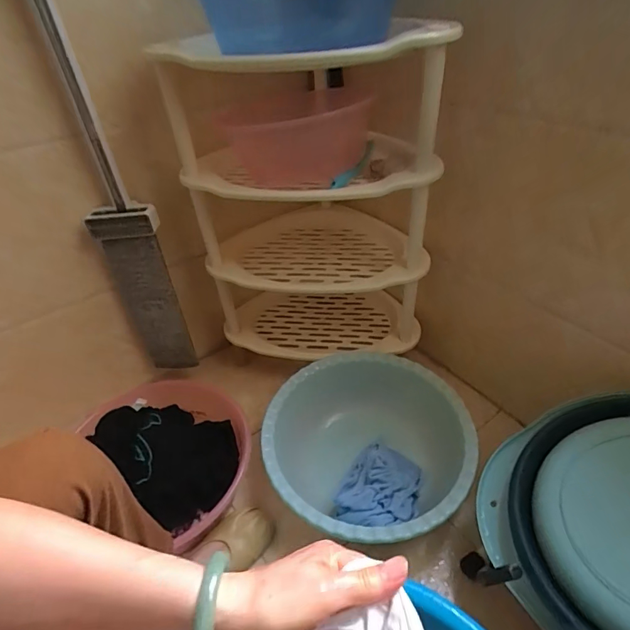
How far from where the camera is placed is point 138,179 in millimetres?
820

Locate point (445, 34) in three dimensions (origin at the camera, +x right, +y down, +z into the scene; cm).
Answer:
(17.9, -38.6, 56.5)

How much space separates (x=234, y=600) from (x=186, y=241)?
0.822 meters

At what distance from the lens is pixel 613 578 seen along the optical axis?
0.478m

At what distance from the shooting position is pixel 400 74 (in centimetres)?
82.5

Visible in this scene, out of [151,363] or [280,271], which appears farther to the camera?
[151,363]

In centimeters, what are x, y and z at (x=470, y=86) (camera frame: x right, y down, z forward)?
(22.9, -33.7, 60.5)

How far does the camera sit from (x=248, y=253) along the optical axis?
0.942m

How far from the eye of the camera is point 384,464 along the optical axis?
745 mm

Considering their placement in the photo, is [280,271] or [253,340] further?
[253,340]

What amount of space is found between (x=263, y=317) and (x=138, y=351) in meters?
0.311

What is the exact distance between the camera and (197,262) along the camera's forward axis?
92.6cm

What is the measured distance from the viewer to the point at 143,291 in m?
0.854

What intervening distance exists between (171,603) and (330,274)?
681mm

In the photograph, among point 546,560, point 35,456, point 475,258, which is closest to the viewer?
point 35,456

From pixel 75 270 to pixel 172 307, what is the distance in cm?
19.2

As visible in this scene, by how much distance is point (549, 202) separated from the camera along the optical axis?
2.205 feet

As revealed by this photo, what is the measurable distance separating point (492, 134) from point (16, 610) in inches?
30.05

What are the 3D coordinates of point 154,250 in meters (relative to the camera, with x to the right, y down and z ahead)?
(-0.308, -0.124, 0.790)

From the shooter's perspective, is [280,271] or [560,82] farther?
[280,271]

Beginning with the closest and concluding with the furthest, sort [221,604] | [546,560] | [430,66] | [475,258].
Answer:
[221,604] < [546,560] < [430,66] < [475,258]

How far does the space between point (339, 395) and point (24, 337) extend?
0.632 meters

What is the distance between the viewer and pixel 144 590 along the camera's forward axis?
0.860 feet
